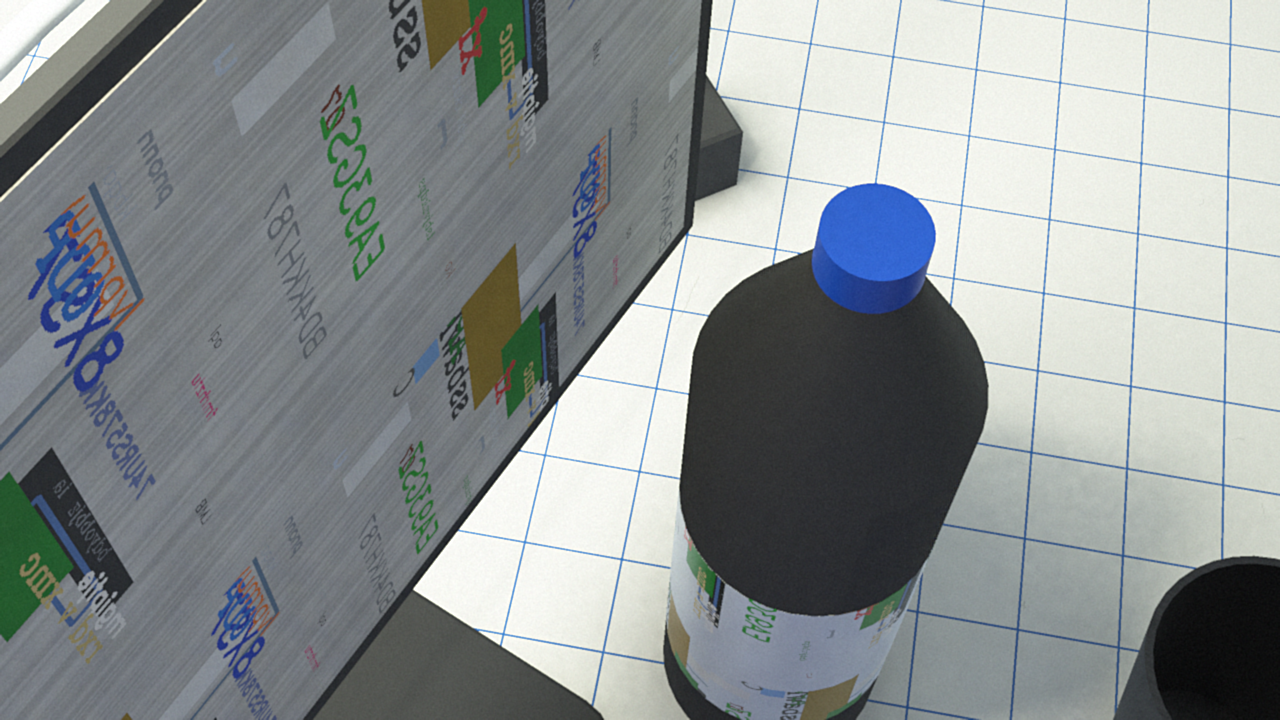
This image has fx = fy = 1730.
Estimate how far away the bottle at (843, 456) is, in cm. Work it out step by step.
Actual size ≈ 8.5 cm
Opposite edges: (683, 441), (966, 469)
Size in the image = √((966 - 683)² + (469 - 441)²) = 284 px
Distance = focal length · actual size / size in the image = 1730 · 8.5 / 284 = 51.8 cm
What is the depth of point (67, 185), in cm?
31.4
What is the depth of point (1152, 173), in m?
0.84
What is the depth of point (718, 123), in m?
0.79
